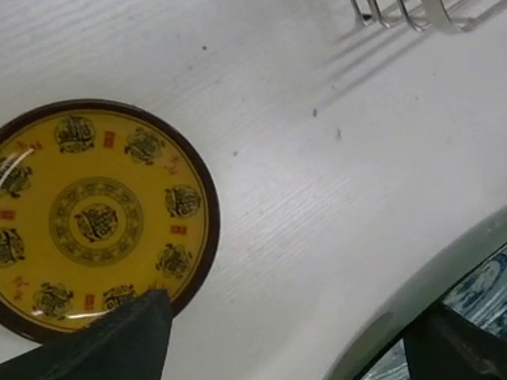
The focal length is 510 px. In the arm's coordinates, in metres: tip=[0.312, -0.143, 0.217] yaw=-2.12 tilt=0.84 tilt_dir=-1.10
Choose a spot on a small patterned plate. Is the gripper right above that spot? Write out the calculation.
Small patterned plate: at (86, 208)
Going straight down, the gripper lands at: (281, 300)
Error right in the picture ≈ -0.026 m
Error up in the picture ≈ 0.008 m
Picture right, in the arm's axes = (cos(yaw), sin(yaw)) = (cos(-2.12), sin(-2.12)) = (-0.522, -0.853)
Picture up, in the arm's axes = (-sin(yaw), cos(yaw)) = (0.853, -0.522)
Move = error right · picture right + error up · picture up = -0.026 · (-0.522, -0.853) + 0.008 · (0.853, -0.522) = (0.020, 0.018) m
New position = tip + move = (0.312, -0.143) + (0.020, 0.018) = (0.332, -0.125) m
Length of the move = √(0.020² + 0.018²) = 0.027 m
Lined up (within 0.02 m)? 0.027 ≥ 0.02, so no
